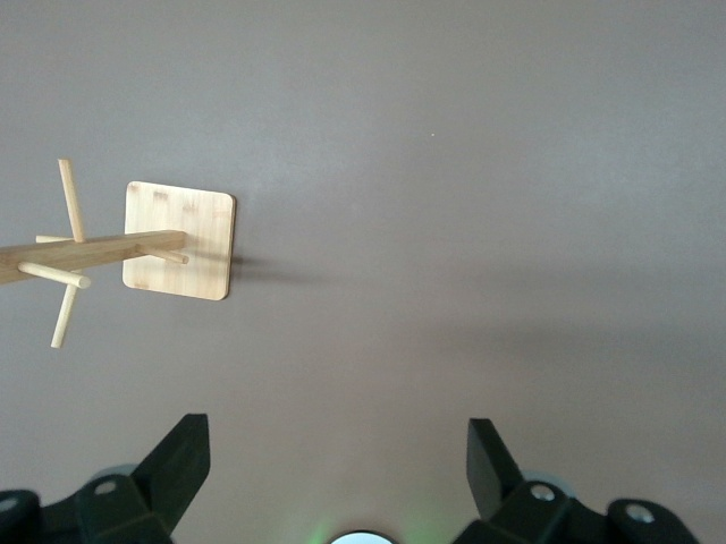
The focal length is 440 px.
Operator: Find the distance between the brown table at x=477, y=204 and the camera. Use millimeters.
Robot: 629 mm.
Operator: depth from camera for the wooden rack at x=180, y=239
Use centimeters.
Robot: 63.4 cm.
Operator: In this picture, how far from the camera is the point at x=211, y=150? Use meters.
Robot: 0.636 m.
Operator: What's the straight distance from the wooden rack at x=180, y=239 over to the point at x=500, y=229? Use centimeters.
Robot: 46.2 cm.
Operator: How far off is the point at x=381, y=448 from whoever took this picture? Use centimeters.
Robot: 69.2 cm.
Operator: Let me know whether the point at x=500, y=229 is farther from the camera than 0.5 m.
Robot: Yes.
